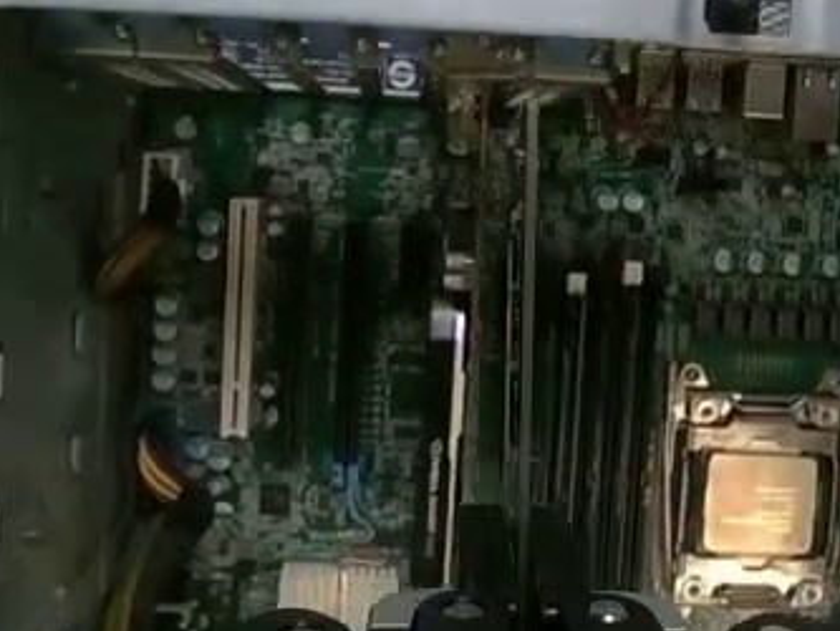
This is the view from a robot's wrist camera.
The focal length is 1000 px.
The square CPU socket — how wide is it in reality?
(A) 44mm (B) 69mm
(A)
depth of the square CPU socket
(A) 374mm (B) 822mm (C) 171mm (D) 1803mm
(A)
